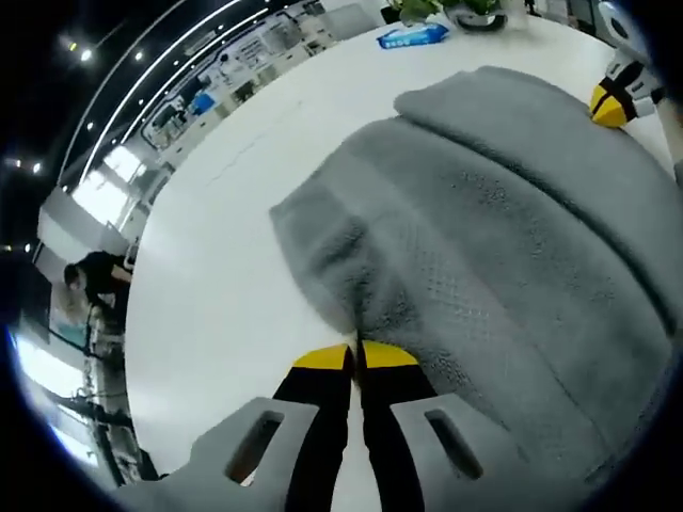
Now find how far the white table located at [204, 309] is from the grey towel located at [501, 224]. (Unit: m) about 0.273m
What's the distance between the spot at [427, 226] and the spot at [491, 152] (m)? about 0.068m
The grey towel located at [501, 224] closer than the white table located at [204, 309]? True or false? true
Tell me the distance from the viewpoint to the spot at [391, 136]. (Unit: m) about 0.164m
Let me know the depth of the spot at [173, 127]. (Unit: m) about 3.657m
which is nearer, the spot at [194, 293] or the spot at [224, 406] the spot at [224, 406]
